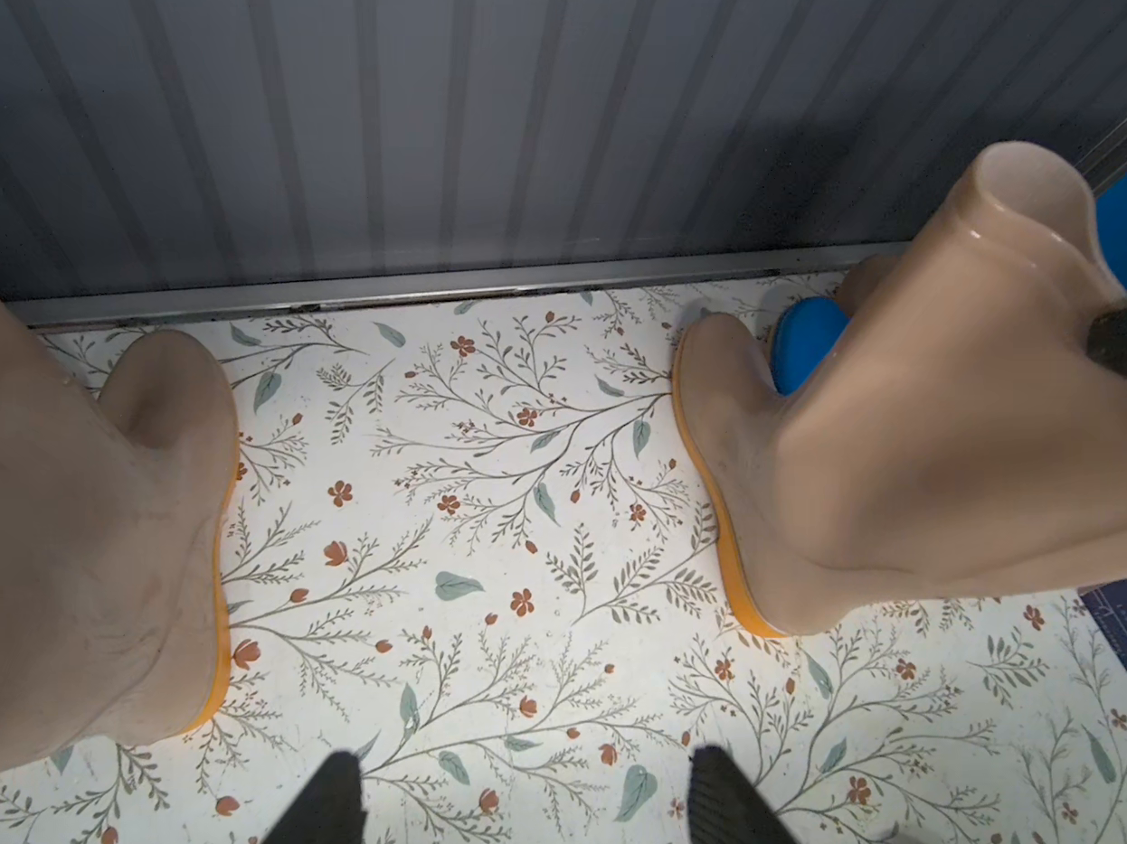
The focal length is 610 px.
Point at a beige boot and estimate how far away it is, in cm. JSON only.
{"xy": [964, 465], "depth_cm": 27.7}
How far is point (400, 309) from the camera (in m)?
0.487
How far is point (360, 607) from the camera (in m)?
0.386
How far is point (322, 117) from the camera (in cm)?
39.0
